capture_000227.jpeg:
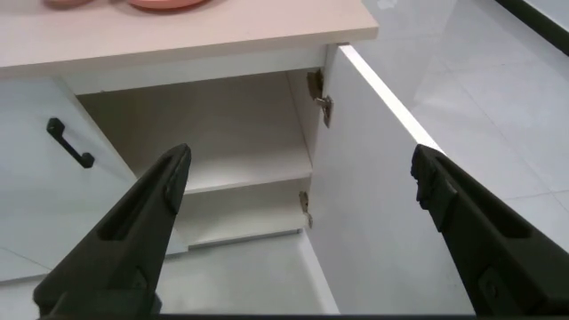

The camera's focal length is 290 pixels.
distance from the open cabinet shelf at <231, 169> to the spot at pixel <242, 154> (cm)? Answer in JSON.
{"result_cm": 4.7}
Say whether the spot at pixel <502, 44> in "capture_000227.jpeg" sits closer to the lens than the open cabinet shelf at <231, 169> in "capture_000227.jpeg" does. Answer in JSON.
{"result": false}
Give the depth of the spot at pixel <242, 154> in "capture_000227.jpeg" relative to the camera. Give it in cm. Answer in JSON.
{"result_cm": 68.9}
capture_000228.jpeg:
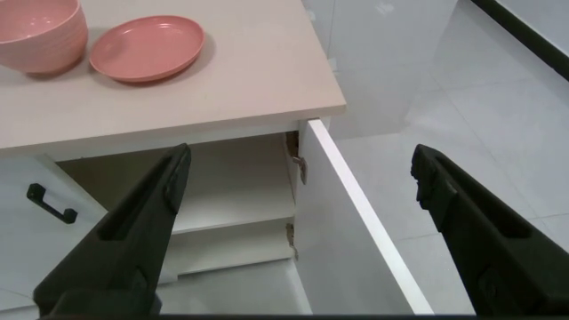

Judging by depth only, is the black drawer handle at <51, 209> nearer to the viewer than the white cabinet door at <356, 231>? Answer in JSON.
{"result": false}
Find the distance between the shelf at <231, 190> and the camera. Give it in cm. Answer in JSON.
{"result_cm": 70.3}
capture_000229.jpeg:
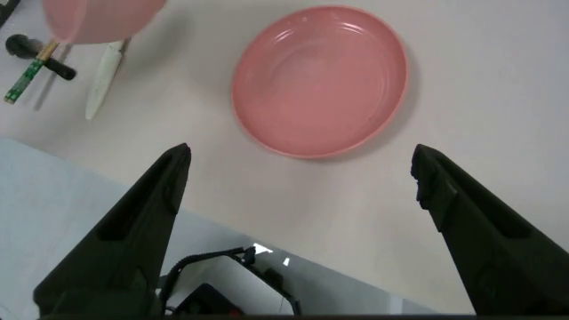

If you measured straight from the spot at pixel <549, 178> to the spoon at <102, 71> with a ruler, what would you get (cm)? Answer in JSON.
{"result_cm": 48.2}
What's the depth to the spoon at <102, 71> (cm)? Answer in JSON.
{"result_cm": 37.6}
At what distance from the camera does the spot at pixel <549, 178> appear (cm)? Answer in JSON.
{"result_cm": 21.5}
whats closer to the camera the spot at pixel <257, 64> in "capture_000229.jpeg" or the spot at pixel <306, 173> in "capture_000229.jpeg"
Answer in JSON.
{"result": "spot at pixel <306, 173> in \"capture_000229.jpeg\""}
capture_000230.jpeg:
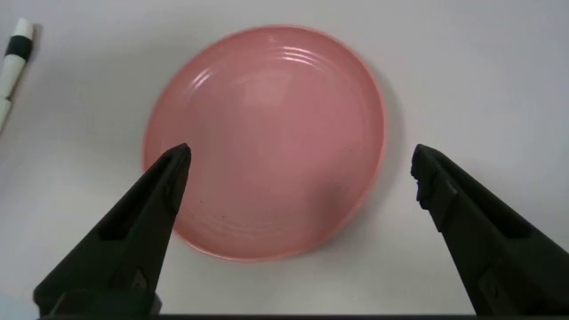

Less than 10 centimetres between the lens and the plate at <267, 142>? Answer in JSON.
{"result": false}
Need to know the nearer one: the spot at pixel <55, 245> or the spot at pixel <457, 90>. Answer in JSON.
{"result": "spot at pixel <457, 90>"}
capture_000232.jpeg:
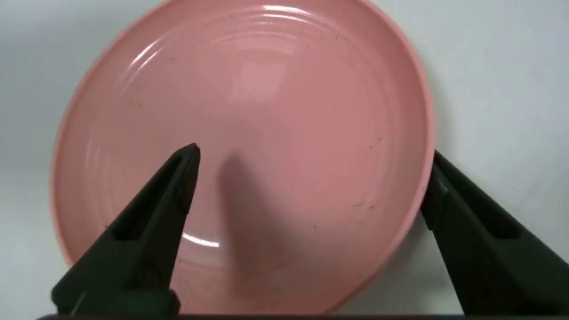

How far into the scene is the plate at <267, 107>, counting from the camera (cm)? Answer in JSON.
{"result_cm": 13.0}
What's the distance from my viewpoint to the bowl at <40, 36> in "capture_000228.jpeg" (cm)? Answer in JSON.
{"result_cm": 36.3}
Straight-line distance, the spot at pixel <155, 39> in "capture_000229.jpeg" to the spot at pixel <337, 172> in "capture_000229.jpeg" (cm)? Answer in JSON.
{"result_cm": 30.5}
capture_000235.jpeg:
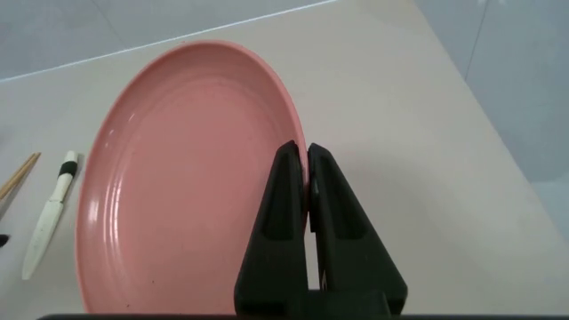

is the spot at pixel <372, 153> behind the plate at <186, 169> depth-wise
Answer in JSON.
{"result": true}
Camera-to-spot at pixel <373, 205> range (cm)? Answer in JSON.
{"result_cm": 28.0}
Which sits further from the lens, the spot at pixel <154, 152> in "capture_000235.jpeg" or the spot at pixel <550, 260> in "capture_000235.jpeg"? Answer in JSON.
{"result": "spot at pixel <550, 260> in \"capture_000235.jpeg\""}
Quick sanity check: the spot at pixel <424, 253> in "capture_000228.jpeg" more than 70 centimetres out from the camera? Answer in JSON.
{"result": true}
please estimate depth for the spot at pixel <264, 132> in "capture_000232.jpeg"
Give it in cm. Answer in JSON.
{"result_cm": 12.7}
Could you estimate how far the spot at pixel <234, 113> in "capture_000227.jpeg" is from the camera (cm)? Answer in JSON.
{"result_cm": 76.6}
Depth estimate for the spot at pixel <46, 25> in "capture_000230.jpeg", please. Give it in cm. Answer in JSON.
{"result_cm": 33.0}
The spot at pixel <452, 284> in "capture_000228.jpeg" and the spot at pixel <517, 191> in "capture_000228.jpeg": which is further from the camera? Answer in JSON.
{"result": "spot at pixel <517, 191> in \"capture_000228.jpeg\""}
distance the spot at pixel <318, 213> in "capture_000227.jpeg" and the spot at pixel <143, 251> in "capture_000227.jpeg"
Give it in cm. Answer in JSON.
{"result_cm": 62.8}
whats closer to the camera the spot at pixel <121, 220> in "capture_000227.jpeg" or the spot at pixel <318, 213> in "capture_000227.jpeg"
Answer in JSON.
{"result": "spot at pixel <121, 220> in \"capture_000227.jpeg\""}
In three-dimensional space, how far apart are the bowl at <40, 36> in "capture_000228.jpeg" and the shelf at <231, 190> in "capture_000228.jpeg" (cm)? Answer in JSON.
{"result_cm": 44.9}
